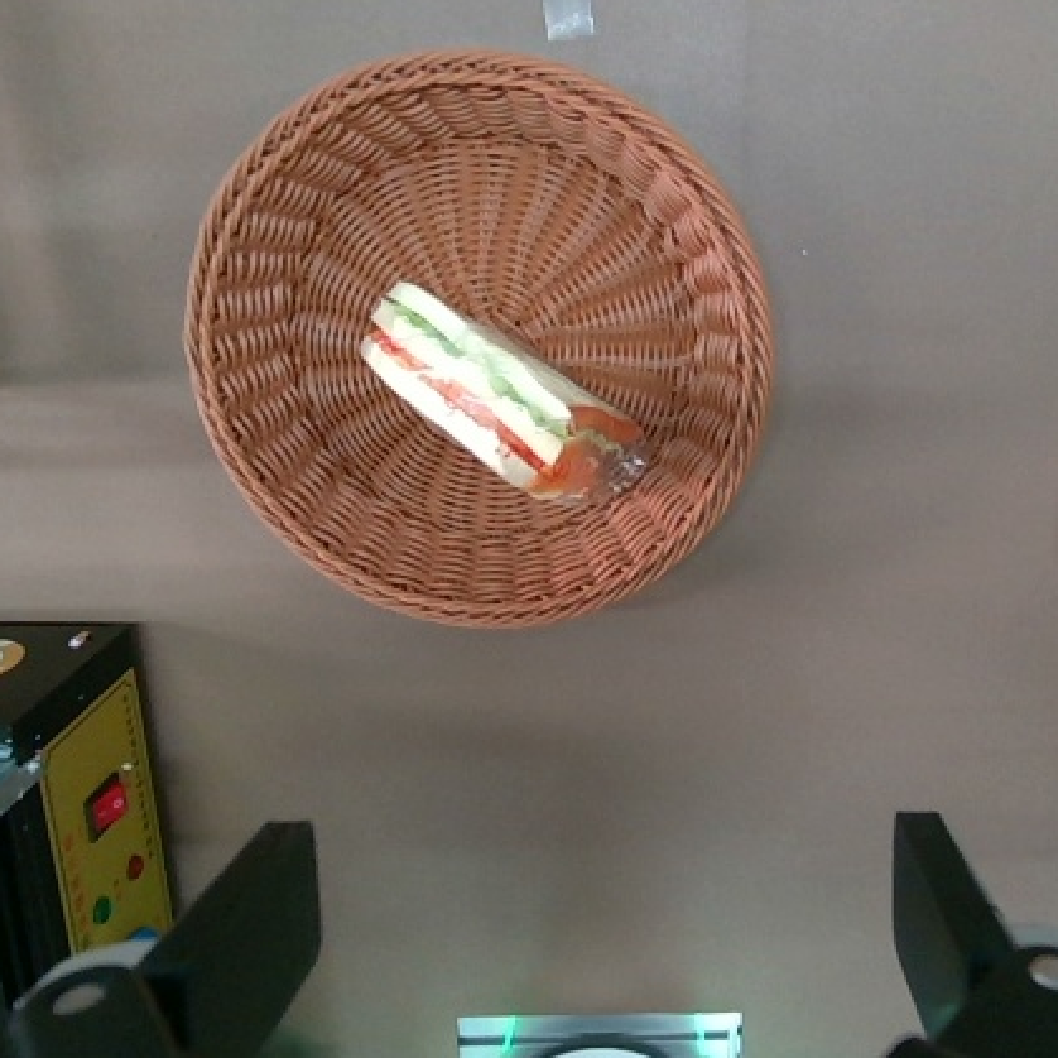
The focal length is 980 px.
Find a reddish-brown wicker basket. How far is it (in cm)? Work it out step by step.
Location: (258, 433)
Endpoints: (185, 340), (771, 340)
Size in pixels = 771 - 185 = 586 px
True size ≈ 29.5 cm
Depth = focal length · true size / size in pixels = 980 · 29.5 / 586 = 49.3 cm
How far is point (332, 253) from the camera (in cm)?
52.0
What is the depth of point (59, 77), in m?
0.507
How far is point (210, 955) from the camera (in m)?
0.113
